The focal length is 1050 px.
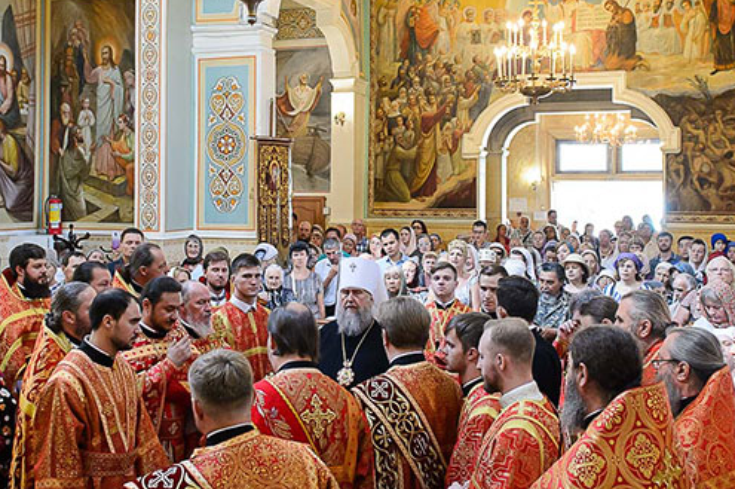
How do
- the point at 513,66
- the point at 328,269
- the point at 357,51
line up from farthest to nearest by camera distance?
the point at 357,51 → the point at 513,66 → the point at 328,269

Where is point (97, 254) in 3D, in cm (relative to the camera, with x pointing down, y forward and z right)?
(10, 1047, -272)

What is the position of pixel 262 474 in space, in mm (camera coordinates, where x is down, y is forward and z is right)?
(615, 2838, -283)

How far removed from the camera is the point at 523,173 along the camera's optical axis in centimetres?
2707

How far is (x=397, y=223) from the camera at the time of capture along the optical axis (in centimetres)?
1840

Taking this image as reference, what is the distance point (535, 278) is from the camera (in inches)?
405

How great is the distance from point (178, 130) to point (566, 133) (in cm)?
1609

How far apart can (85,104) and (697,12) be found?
983 cm

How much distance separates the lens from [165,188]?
12.5m

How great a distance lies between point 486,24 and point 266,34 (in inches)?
254

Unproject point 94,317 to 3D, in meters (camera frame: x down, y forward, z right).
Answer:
(0.27, 3.94, -1.03)

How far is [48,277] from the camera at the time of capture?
19.2 ft

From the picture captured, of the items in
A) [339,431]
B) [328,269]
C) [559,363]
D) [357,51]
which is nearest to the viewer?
[339,431]

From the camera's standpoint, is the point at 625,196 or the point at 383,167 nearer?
the point at 383,167

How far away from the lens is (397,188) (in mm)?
18457

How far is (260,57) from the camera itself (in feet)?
40.5

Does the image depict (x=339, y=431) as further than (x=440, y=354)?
No

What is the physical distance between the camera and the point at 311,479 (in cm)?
290

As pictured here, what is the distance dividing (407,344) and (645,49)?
14189mm

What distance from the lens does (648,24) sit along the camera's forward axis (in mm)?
17258

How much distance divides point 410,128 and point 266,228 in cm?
647

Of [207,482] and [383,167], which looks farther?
[383,167]

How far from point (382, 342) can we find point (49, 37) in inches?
454
